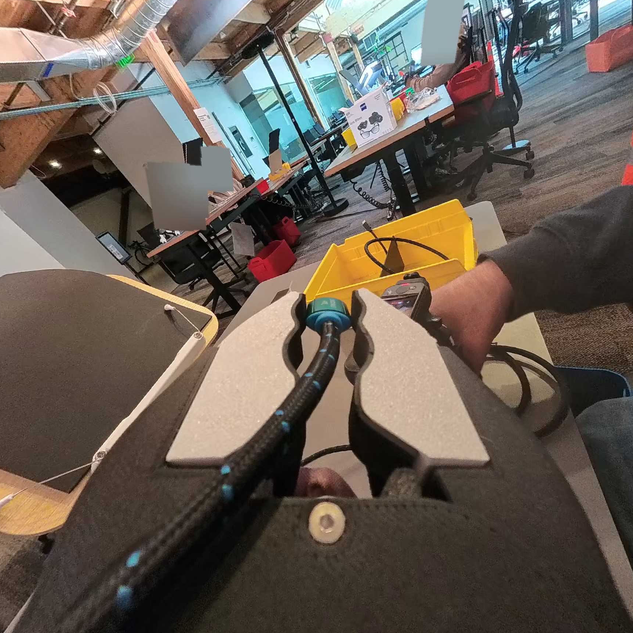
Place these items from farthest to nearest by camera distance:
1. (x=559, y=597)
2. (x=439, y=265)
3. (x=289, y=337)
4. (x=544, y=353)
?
(x=439, y=265) → (x=544, y=353) → (x=289, y=337) → (x=559, y=597)

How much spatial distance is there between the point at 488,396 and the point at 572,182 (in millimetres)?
2498

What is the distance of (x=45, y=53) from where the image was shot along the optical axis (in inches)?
117.76

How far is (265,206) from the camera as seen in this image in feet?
12.062

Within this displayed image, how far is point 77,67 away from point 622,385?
5.150 m

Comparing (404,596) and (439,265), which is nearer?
(404,596)

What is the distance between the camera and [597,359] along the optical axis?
3.137ft

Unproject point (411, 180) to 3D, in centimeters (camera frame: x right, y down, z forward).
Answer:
(110.2, -156.9, 333.2)

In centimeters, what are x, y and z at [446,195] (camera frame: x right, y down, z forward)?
(118.1, -109.4, 260.1)

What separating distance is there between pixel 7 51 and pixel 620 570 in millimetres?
4630

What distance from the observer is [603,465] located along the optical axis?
274 millimetres

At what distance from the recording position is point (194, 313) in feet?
1.688

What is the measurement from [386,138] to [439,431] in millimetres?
1898

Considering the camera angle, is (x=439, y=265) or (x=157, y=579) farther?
(x=439, y=265)

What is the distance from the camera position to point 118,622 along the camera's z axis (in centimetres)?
4.1

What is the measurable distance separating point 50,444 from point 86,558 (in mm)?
392

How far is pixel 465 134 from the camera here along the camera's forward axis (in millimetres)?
2135

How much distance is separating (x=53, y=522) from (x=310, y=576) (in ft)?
1.295

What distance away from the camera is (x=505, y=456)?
61mm

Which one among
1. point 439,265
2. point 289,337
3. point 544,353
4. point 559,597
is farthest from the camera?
point 439,265

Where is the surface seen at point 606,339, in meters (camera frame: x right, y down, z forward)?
(1.021, 0.076, 0.990)

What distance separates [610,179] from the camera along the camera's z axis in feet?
5.332

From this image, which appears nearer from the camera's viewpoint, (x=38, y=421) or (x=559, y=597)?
(x=559, y=597)
